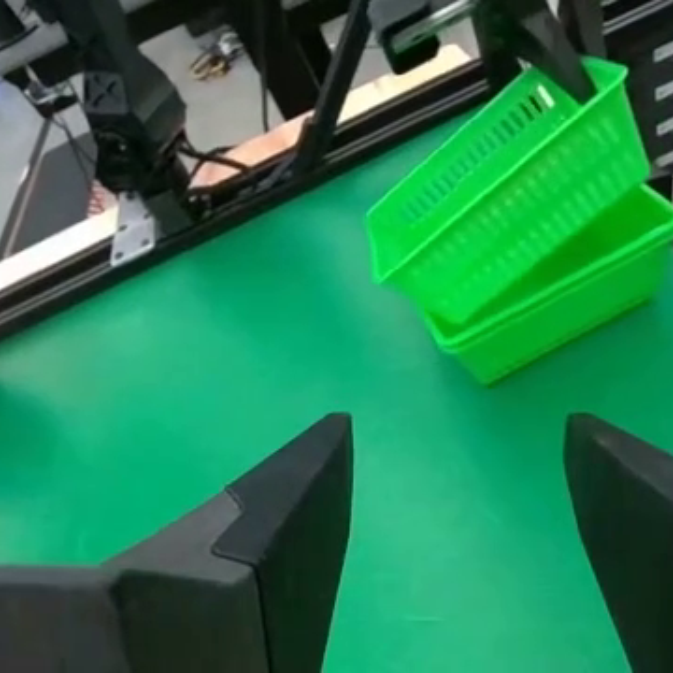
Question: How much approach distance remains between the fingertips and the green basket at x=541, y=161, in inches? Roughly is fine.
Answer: 10 inches from the fingertips.

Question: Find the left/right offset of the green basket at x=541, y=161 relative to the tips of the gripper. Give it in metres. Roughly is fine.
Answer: That's 0.06 metres to the right.

